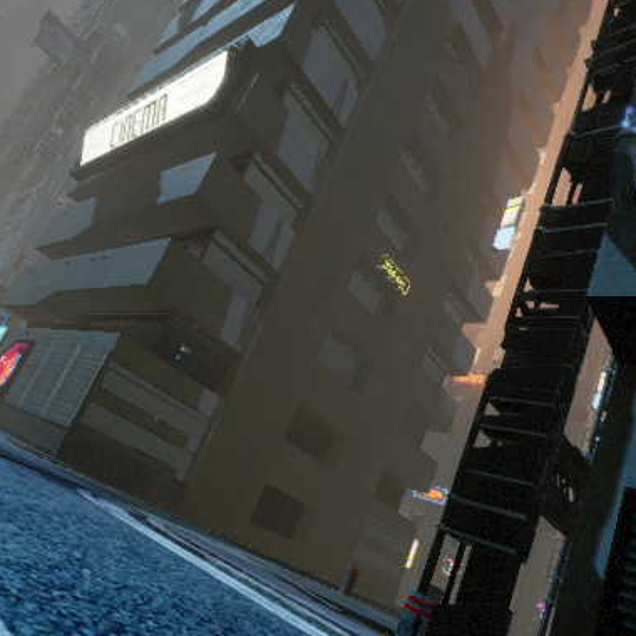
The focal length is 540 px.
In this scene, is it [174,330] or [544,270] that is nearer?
[544,270]

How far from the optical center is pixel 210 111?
16.6 m

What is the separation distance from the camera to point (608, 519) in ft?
20.3

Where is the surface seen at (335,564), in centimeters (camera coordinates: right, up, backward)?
(62, -939, -1982)

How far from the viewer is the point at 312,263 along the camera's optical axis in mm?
18584

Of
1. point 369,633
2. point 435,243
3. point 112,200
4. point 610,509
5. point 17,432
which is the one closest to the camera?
point 369,633

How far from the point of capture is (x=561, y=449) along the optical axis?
814cm

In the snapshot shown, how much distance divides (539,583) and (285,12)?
39894 mm

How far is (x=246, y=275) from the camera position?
55.9 ft

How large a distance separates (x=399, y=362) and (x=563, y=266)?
1461cm

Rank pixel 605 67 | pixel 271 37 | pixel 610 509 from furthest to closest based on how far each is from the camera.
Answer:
pixel 271 37, pixel 605 67, pixel 610 509

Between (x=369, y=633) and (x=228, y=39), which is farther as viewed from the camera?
(x=228, y=39)

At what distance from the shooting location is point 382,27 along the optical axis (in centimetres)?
2126

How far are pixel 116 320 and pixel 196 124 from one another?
22.2 feet

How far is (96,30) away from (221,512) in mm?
41690

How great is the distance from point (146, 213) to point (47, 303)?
213 inches

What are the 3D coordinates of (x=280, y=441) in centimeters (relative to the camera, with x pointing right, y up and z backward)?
(-130, -413, -1754)

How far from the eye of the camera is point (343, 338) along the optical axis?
20320 mm

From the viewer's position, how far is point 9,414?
14.7m

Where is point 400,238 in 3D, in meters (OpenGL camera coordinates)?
(3.28, 3.20, -23.59)

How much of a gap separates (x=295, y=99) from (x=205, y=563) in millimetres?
16570

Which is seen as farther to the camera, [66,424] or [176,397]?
[176,397]

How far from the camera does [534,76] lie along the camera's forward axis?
3125 cm
